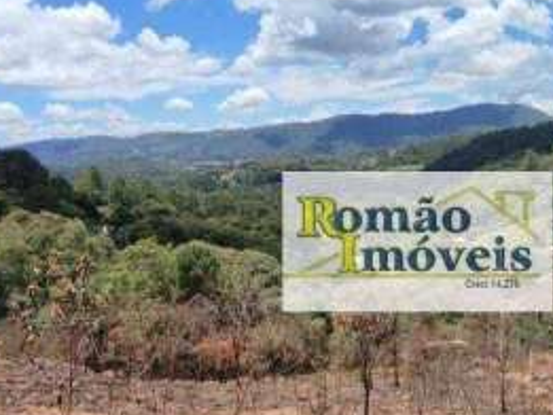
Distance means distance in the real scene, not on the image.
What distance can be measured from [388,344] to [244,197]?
51959 mm

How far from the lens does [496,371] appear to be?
29.3ft

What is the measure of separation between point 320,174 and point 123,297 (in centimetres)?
379

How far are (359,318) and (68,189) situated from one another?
34.3m

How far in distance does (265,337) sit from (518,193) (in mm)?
5070

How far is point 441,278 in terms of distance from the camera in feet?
36.2

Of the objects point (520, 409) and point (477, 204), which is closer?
point (520, 409)

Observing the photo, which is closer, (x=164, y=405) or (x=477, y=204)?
(x=164, y=405)

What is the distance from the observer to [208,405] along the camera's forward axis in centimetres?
657

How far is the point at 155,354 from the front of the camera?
8.79m

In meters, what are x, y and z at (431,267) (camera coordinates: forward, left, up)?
(10.89, -2.79, -1.08)

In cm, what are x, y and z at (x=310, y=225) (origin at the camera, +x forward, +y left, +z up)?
(1132, -67, -32)

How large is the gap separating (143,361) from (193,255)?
459 cm

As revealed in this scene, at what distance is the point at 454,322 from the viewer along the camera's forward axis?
12623 mm

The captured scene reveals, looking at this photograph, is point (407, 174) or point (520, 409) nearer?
point (520, 409)

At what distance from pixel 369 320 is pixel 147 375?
4.28 metres

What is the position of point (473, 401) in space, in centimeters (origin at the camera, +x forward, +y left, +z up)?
(706, -232, -227)

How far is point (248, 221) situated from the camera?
40548 mm

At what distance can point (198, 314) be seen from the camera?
31.2 ft

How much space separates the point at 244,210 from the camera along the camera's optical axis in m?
47.9

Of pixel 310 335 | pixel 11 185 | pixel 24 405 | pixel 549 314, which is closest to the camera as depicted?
pixel 24 405

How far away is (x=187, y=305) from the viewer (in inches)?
393

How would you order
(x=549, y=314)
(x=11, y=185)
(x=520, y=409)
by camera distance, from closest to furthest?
1. (x=520, y=409)
2. (x=549, y=314)
3. (x=11, y=185)
